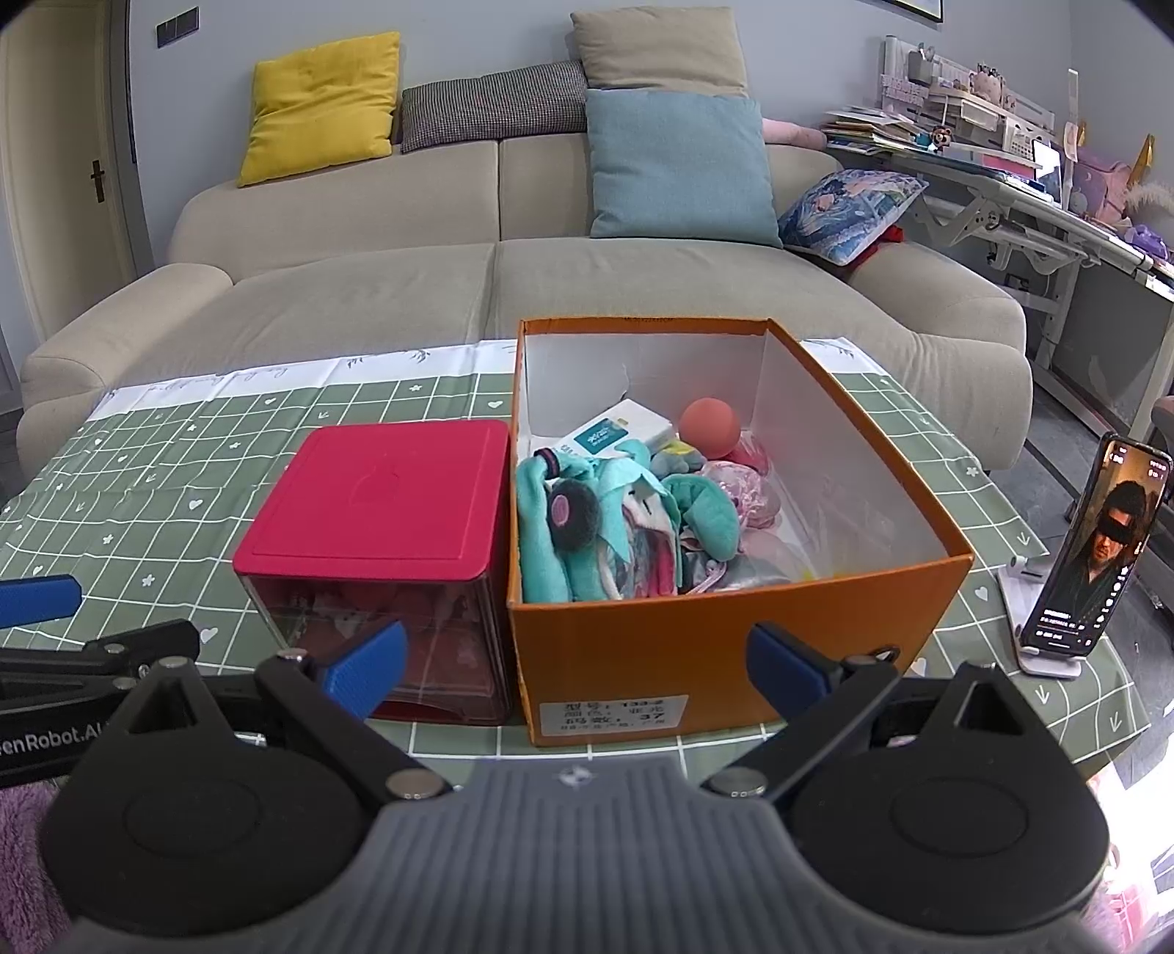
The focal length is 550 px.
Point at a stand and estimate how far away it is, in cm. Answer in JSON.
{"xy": [1021, 581], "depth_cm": 32.1}
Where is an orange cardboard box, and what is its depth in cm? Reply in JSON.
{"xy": [633, 667], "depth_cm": 21.6}
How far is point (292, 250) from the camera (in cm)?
114.8
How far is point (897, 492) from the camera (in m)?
0.266
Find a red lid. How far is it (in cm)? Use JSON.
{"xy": [373, 501], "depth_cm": 23.4}
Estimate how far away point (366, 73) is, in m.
1.027
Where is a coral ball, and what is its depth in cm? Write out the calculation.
Location: (711, 425)
Edges: (686, 408), (736, 444)
Size in pixels = √((736 - 686)² + (444 - 408)²) = 62 px
Physical size ≈ 5.0 cm
Distance from the camera = focal length × physical size / size in pixels = 550 × 5.0 / 62 = 44.4 cm
